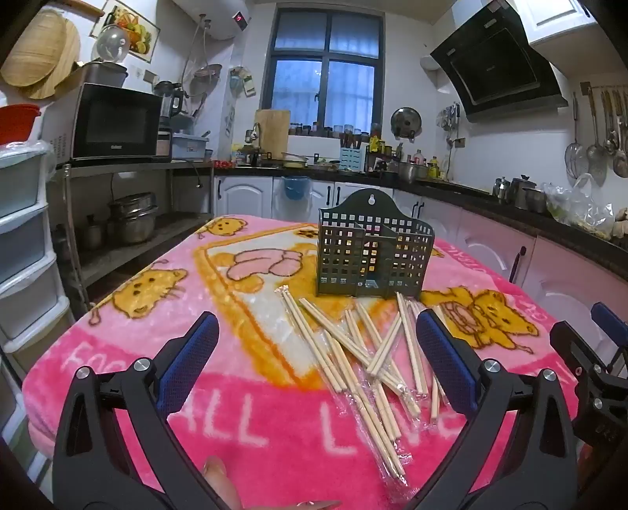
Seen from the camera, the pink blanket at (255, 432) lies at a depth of 14.2 centimeters.
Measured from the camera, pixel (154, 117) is 70.2 centimeters away.
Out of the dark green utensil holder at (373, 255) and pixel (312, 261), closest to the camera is the dark green utensil holder at (373, 255).
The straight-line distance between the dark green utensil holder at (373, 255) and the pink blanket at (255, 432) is 30.1 centimeters.
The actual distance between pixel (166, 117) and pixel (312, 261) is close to 109.6 centimeters.
